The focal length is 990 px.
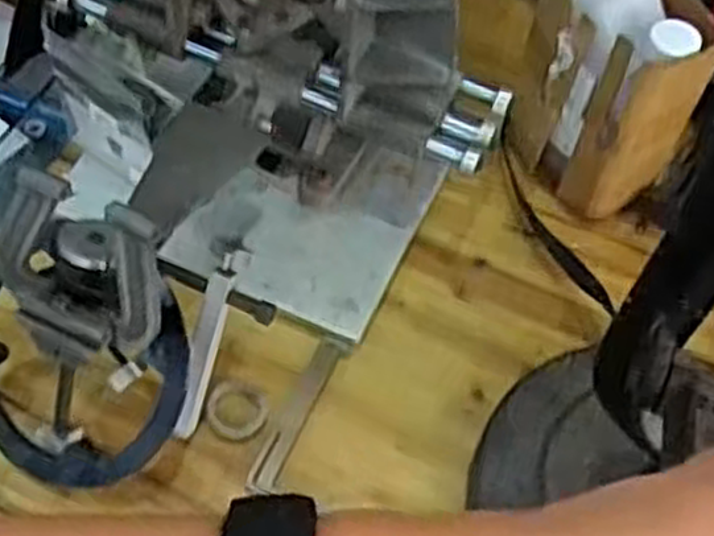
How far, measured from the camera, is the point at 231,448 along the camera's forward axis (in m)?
0.71

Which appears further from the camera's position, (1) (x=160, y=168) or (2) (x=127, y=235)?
(1) (x=160, y=168)

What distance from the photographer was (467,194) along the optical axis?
854mm

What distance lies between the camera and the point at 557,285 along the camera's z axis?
80.8 cm

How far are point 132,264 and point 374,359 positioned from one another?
23.9cm

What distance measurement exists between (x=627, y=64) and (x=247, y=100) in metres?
0.28

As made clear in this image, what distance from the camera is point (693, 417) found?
487 mm

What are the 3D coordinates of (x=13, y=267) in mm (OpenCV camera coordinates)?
(-216, 0, 613)

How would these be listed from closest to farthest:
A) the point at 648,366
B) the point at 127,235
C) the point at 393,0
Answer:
the point at 648,366 → the point at 127,235 → the point at 393,0

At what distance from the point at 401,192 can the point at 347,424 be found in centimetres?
22.0

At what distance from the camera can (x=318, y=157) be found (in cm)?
82.9

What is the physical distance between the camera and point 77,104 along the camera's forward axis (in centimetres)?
80.9

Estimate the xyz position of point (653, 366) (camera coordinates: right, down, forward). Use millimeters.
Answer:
(145, 48, 491)

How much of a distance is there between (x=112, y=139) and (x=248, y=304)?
8.90 inches

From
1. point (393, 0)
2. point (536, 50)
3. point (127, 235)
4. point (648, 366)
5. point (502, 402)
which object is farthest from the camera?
point (536, 50)

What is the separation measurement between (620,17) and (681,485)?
548 mm

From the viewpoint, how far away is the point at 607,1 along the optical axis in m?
0.75

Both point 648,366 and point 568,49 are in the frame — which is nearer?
point 648,366

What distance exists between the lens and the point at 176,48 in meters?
0.78

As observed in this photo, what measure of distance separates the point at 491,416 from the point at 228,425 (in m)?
0.19

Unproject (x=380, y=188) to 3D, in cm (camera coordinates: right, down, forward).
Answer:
(2.0, -6.8, 83.9)

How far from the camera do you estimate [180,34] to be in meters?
0.77

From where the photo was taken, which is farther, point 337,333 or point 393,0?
point 337,333
